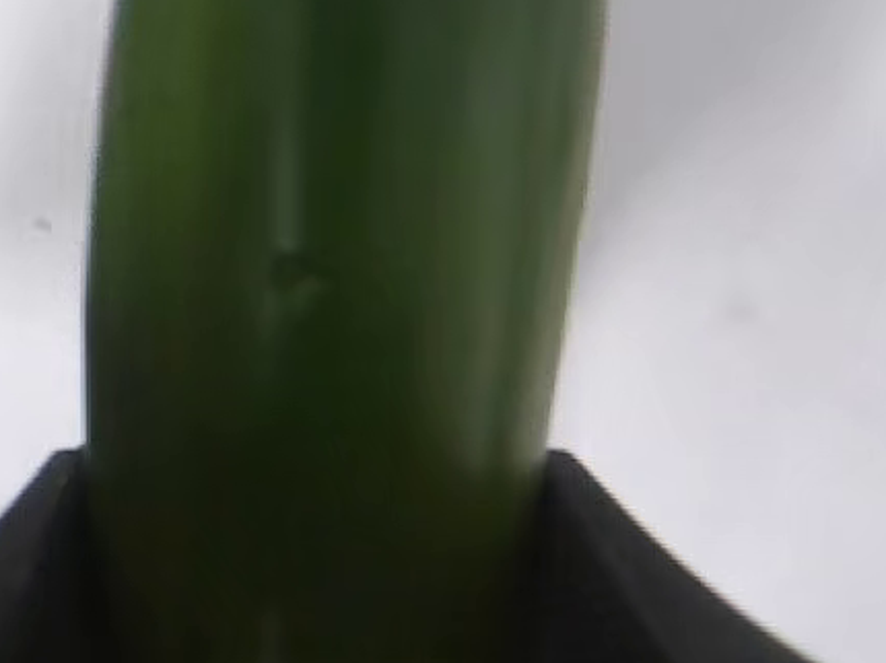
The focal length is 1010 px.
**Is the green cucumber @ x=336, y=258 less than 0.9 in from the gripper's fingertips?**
no

